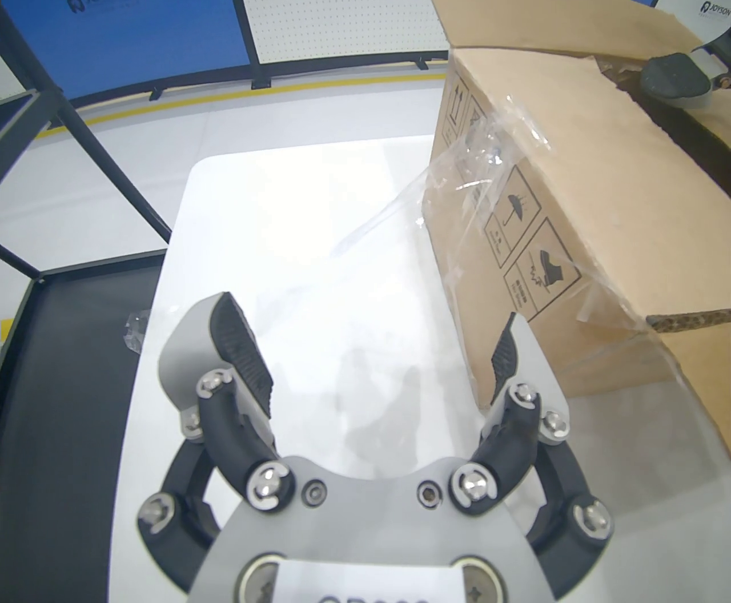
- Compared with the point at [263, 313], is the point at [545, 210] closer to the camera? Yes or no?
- yes
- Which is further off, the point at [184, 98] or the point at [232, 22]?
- the point at [184, 98]
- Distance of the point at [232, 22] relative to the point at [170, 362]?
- 2387 mm
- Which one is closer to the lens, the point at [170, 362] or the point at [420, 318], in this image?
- the point at [170, 362]
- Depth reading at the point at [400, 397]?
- 228 mm
